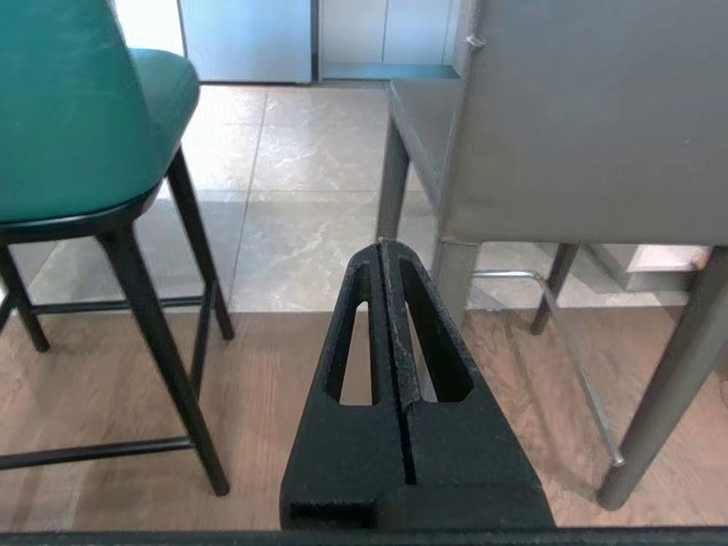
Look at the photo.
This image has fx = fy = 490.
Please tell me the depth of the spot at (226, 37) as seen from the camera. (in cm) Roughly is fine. About 232 cm.
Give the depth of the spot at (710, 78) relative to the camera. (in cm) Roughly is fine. About 41 cm.
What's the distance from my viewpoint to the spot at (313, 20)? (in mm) About 2325 mm.
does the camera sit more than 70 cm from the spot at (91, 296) Yes.
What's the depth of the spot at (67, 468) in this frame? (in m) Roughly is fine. About 0.83 m.
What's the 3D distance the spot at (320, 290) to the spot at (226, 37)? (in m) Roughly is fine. About 1.69 m.
